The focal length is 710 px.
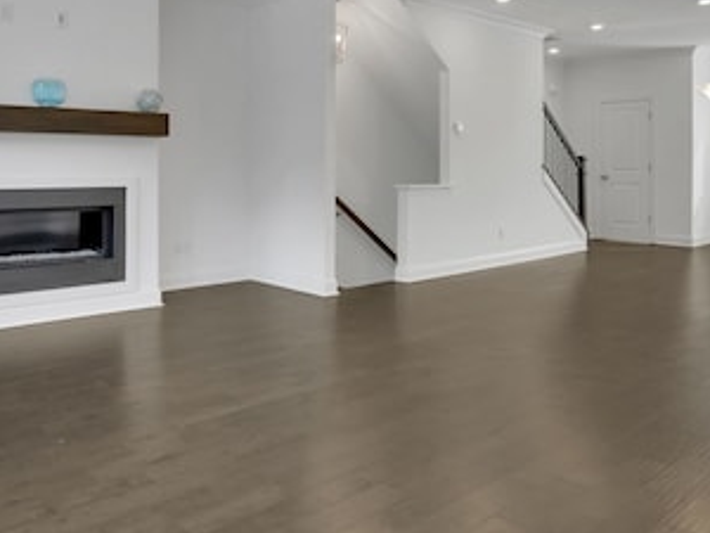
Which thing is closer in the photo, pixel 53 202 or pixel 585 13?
pixel 53 202

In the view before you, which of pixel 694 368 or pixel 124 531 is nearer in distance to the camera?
pixel 124 531

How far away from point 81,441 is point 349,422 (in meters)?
1.17

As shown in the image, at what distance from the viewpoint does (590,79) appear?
11.0m

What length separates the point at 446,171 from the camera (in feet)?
25.0

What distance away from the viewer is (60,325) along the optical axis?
5000 mm

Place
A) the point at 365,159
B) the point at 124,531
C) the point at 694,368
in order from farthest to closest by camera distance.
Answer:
the point at 365,159, the point at 694,368, the point at 124,531

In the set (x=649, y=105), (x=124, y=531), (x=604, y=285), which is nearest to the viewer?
(x=124, y=531)

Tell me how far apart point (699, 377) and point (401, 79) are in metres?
5.05

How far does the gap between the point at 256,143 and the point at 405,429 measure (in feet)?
13.5

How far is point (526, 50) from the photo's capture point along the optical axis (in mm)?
8606

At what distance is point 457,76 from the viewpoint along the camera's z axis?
7639 millimetres

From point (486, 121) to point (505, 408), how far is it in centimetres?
510

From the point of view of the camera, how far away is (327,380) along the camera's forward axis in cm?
396

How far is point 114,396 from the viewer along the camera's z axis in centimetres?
360

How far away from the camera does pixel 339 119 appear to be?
8.13m

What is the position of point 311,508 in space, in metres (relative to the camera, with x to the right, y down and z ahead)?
(-0.16, 0.81, 2.56)

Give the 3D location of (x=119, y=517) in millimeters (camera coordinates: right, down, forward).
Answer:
(-798, 828, 2449)

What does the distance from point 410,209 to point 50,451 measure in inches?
191

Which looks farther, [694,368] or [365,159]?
[365,159]

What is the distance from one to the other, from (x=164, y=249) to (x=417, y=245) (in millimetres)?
2553

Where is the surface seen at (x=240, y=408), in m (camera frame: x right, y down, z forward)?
(-0.56, 0.67, 3.49)

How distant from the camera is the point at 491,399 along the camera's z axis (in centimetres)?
374
